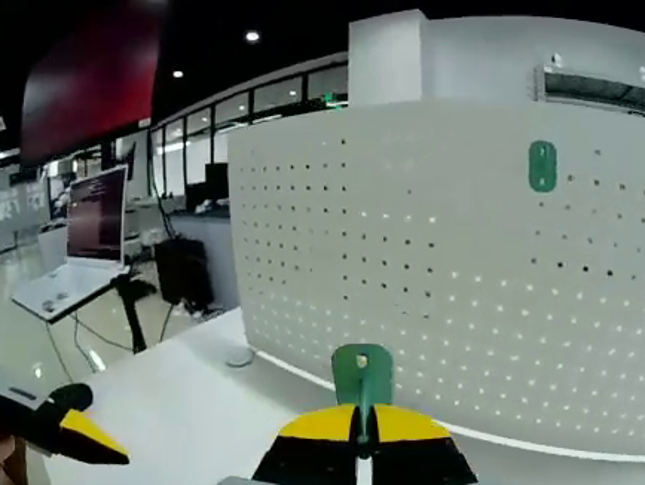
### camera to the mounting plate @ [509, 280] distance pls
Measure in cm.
The mounting plate @ [509, 280] sits about 25.2 centimeters away.

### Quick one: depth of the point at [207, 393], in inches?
Roughly 16.3 inches.

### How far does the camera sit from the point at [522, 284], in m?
It's roughly 0.244 meters from the lens.

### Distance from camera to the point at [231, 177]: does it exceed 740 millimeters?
nope

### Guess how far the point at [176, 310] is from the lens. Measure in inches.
Approximately 96.9 inches.

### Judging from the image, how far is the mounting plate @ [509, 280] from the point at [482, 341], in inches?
Estimated: 2.8 inches.

